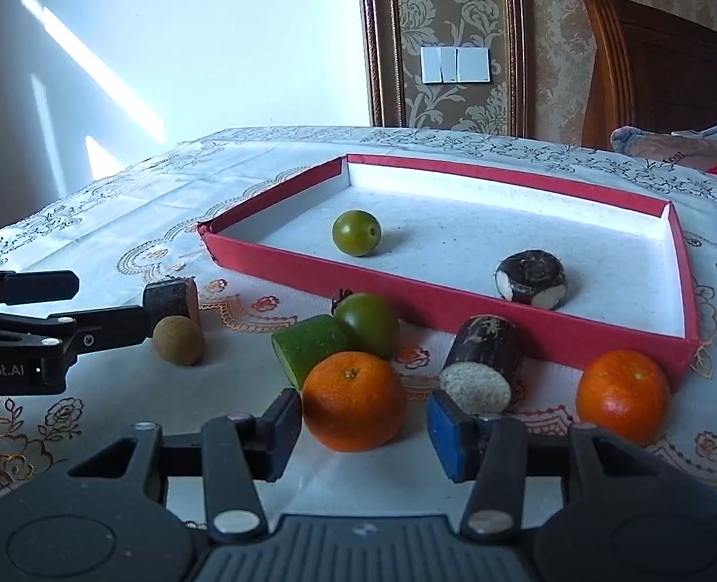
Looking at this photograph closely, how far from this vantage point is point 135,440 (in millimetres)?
77

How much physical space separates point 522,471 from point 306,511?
10.7cm

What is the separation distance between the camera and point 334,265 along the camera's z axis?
240mm

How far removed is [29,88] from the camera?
782mm

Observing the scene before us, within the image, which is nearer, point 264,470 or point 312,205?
point 264,470

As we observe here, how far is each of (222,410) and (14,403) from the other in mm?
143

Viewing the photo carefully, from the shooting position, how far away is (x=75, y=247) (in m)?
0.398

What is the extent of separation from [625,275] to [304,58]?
88.6cm

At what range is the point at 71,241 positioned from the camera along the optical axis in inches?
16.36

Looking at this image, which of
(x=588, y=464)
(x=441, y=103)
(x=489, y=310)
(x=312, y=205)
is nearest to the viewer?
(x=588, y=464)

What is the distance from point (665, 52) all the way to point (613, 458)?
143.6 cm

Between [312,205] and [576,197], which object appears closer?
[576,197]

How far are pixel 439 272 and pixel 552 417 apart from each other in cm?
13.4

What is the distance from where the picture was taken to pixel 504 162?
1.598ft

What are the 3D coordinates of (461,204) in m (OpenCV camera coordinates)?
(0.091, -0.077, 0.371)

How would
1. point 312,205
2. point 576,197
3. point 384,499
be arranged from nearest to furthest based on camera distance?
point 384,499
point 576,197
point 312,205

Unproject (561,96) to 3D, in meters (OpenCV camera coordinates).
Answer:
(0.572, -0.552, 1.040)

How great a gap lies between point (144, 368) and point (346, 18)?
2.991 ft

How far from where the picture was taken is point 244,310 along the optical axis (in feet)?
0.884

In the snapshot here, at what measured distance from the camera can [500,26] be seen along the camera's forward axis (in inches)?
34.60

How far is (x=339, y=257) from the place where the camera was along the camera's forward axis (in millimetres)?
314

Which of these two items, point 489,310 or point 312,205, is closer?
point 489,310

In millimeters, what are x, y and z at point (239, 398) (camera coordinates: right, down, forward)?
(-59, 53, 204)
